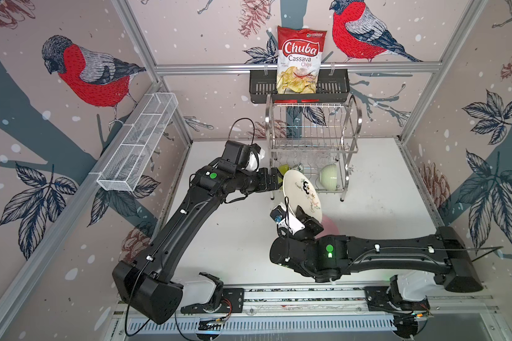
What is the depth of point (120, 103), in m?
0.782
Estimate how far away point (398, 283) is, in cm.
64.5
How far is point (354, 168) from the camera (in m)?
1.113
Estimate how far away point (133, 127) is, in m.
0.783
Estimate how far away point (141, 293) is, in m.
0.374
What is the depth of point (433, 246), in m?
0.427
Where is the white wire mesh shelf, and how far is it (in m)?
(128, 157), 0.748 m
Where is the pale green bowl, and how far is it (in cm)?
(328, 176), 90.5 cm
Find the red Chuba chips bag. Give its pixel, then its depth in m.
(301, 52), 0.844 m
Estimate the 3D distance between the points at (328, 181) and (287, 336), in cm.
53.0
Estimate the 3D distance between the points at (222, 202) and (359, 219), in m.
0.644
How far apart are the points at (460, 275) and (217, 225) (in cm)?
78.9
